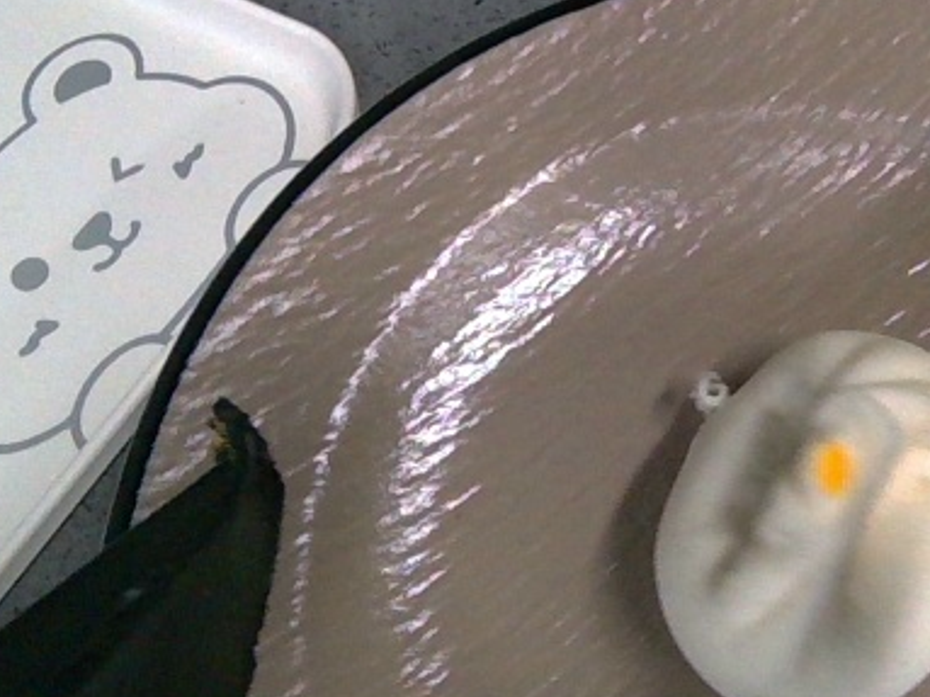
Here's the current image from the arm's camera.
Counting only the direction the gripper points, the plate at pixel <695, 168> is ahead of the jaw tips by 10 centimeters.
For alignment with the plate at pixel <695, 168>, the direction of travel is right.
